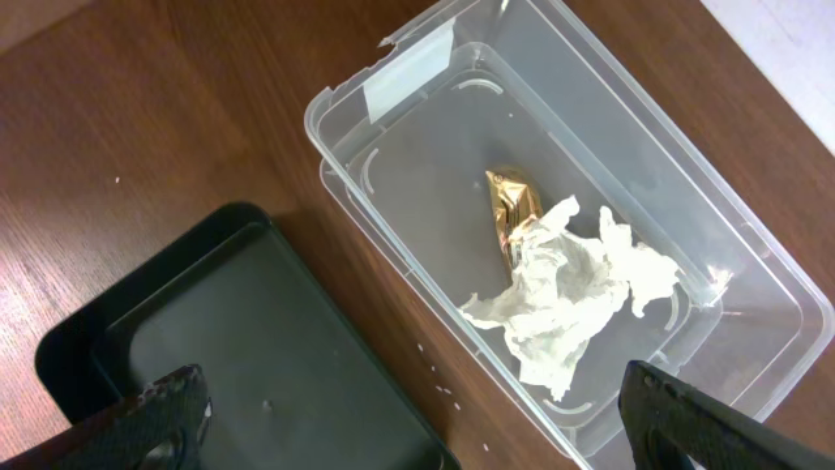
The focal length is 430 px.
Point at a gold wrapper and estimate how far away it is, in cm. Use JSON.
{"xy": [514, 196], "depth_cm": 33.1}
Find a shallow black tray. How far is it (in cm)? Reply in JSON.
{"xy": [225, 307], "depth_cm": 33.6}
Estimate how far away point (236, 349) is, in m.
0.333
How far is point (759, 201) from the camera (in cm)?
37.9
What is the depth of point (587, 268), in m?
0.336
